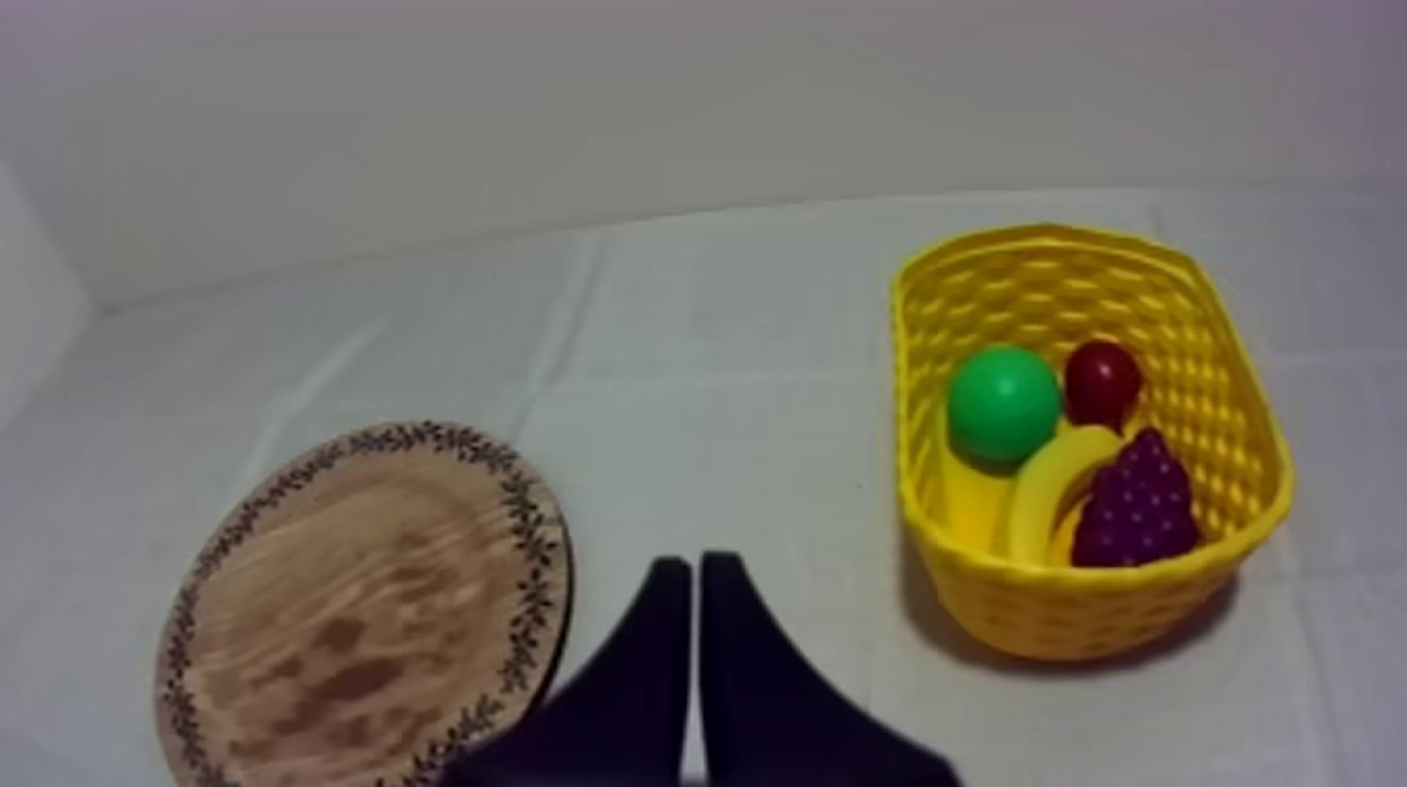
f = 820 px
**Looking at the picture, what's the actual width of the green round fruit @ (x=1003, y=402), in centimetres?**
6.9 cm

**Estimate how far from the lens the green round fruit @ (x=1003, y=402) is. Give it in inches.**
15.8 in

